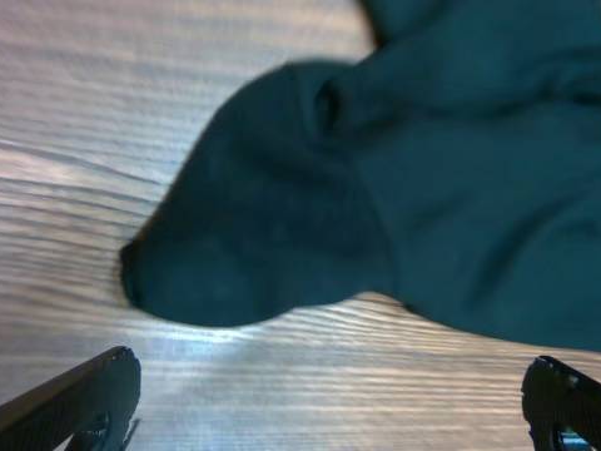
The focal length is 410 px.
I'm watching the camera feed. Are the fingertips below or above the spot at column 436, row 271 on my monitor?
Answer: below
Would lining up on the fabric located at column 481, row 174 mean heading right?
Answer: yes
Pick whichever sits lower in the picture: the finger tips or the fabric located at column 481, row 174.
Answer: the finger tips
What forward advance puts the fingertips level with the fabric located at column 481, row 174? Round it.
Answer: 13 cm
